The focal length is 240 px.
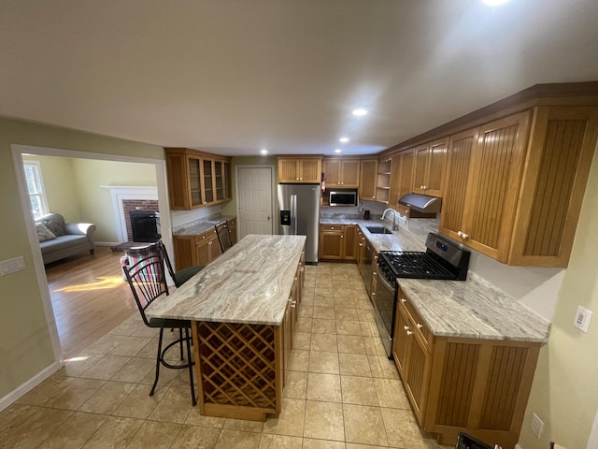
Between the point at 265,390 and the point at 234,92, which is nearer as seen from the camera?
the point at 234,92

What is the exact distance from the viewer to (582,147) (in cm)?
126

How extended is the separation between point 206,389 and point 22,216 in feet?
6.70

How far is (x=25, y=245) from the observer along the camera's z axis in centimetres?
203

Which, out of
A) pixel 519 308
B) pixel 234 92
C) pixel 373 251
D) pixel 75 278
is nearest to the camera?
pixel 234 92

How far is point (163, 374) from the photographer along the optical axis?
2.24 meters

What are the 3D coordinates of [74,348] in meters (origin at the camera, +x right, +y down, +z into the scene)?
(-2.37, 1.30, 2.57)

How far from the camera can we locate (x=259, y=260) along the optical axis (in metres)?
2.67

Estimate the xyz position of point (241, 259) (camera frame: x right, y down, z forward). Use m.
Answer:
(-0.64, 0.39, 2.71)

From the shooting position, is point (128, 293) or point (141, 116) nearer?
point (141, 116)

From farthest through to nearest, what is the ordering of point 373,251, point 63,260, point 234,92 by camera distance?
point 63,260 > point 373,251 > point 234,92

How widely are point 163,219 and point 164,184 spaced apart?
1.78 ft

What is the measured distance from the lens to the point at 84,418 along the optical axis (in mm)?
1813

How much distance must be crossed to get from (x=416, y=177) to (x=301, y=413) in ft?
8.52

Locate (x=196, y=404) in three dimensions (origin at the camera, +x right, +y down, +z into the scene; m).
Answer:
(-0.81, 1.43, 1.93)

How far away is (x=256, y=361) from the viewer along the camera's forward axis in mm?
1805

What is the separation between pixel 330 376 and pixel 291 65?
7.86 feet

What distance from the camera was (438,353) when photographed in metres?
1.54

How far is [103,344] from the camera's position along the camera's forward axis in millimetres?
2619

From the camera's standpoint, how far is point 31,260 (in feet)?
6.79

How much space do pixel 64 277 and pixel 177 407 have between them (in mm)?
4064

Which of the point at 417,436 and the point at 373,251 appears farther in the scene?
the point at 373,251

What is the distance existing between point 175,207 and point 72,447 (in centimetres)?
297
